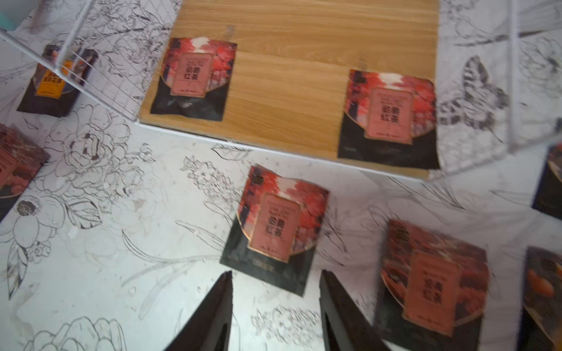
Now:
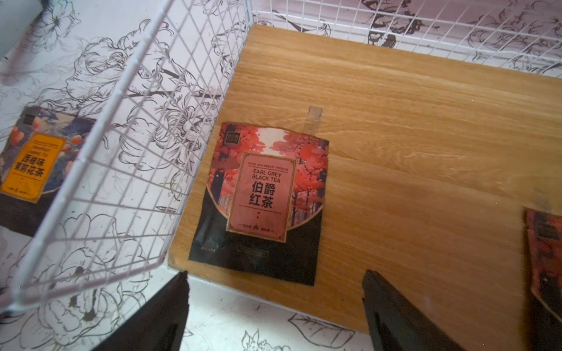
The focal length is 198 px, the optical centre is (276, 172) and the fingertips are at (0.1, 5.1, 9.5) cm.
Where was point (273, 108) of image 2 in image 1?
[204, 28]
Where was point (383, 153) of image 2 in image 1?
[270, 47]
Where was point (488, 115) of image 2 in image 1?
[338, 19]
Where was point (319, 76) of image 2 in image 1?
[234, 6]
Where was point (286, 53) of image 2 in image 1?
out of view
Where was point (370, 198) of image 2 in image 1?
[259, 73]
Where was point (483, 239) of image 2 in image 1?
[323, 88]
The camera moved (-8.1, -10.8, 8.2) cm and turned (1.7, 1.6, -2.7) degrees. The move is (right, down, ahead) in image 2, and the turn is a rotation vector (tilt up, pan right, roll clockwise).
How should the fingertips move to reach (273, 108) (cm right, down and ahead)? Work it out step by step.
Same point in image 1: (204, 28)
Lens distortion: small, but non-square pixels can throw off triangulation
Depth: about 15.0 cm
Right of the camera: about -0.2 cm
Down from the camera: about -4.5 cm
From the fingertips = (right, down, depth) - fingertips = (-0.2, -4.5, 15.0) - (0.1, 5.1, 9.5) = (-0.3, -9.6, 5.5) cm
Would closing now pinch that exact spot? no
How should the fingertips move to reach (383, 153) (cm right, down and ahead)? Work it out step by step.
Same point in image 1: (270, 47)
Lens distortion: small
Without the rotation = (270, 47) rotated by (-1.7, -1.6, 2.7) degrees = (270, 55)
Shift in x = 270 - 383 = -113 px
Pixels from centre = 270 - 276 = -6 px
Depth = (focal length * move right - pixels from centre * move ahead) / shift = (198 * (-8.1) - (-6) * 8.2) / (-113) = (-1603.8 - (-49.2)) / (-113) = -1554.6 / (-113) = 13.8 cm
Right of the camera = (x - centre x) * depth / focal length = (383 - 276) * 13.8 / 198 = 7.5 cm
Down from the camera = (y - centre y) * depth / focal length = (153 - 172) * 13.8 / 198 = -1.3 cm
From the fingertips = (right, down, depth) - fingertips = (7.5, -1.3, 13.8) - (0.1, 5.1, 9.5) = (7.4, -6.4, 4.3) cm
Would closing now pinch that exact spot? no
